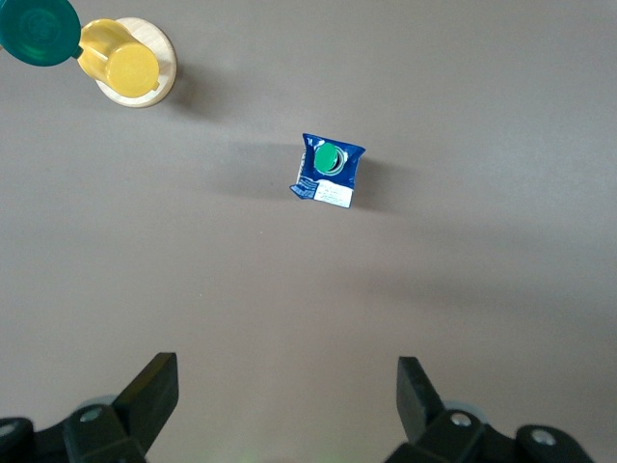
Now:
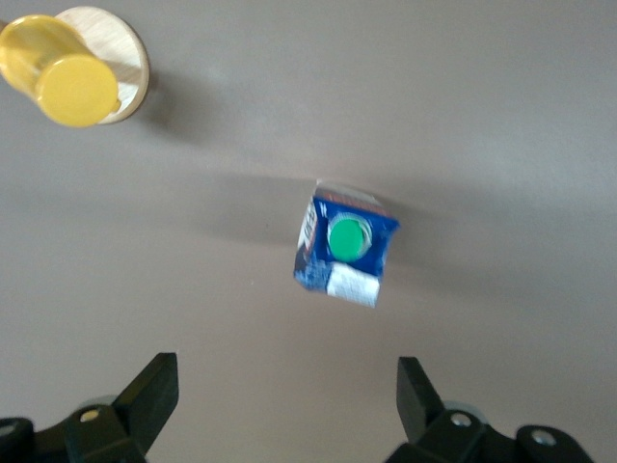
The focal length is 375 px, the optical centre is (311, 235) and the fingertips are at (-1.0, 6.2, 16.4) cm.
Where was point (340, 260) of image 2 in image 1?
[323, 175]
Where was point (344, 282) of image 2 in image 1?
[327, 191]
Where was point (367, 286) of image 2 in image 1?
[343, 194]
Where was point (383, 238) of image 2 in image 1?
[354, 162]
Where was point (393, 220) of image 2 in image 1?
[362, 147]
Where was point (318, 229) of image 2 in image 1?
[307, 155]
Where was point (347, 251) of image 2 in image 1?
[328, 167]
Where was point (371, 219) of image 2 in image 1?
[345, 147]
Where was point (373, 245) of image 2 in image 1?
[347, 166]
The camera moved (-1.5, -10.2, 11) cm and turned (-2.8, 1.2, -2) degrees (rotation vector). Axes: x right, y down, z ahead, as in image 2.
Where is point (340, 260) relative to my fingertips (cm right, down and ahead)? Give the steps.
Same point in image 1: (323, 175)
Lens distortion: small
Without the rotation = (323, 175) rotated by (2.8, -1.2, 2) degrees = (318, 156)
Shift in y = 156 - 260 = -104 px
Pixels from centre = 156 - 235 = -79 px
Depth = (focal length × move down - pixels from centre × move ahead) / shift = (375 × (-10.2) - (-79) × 11) / (-104) = (-3825 - (-869)) / (-104) = -2956 / (-104) = 28.4 cm
Right of the camera = (x - centre x) × depth / focal length = (340 - 311) × 28.4 / 375 = 2.2 cm
Down from the camera = (y - centre y) × depth / focal length = (260 - 235) × 28.4 / 375 = 1.9 cm
Offset = (right, down, depth) - fingertips = (2.2, 1.9, 28.4) - (-1.0, 6.2, 16.4) = (3.2, -4.3, 12.0) cm
If I closed now, would that point be between the fingertips? no
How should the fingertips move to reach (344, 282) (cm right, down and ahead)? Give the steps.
Same point in image 1: (327, 191)
Lens distortion: small
Without the rotation = (327, 191) rotated by (2.8, -1.2, 2) degrees = (321, 173)
Shift in y = 173 - 282 = -109 px
Pixels from centre = 173 - 235 = -62 px
Depth = (focal length × move down - pixels from centre × move ahead) / shift = (375 × (-10.2) - (-62) × 11) / (-109) = (-3825 - (-682)) / (-109) = -3143 / (-109) = 28.8 cm
Right of the camera = (x - centre x) × depth / focal length = (344 - 311) × 28.8 / 375 = 2.5 cm
Down from the camera = (y - centre y) × depth / focal length = (282 - 235) × 28.8 / 375 = 3.6 cm
Offset = (right, down, depth) - fingertips = (2.5, 3.6, 28.8) - (-1.0, 6.2, 16.4) = (3.5, -2.6, 12.4) cm
If I closed now, would that point be between the fingertips? no
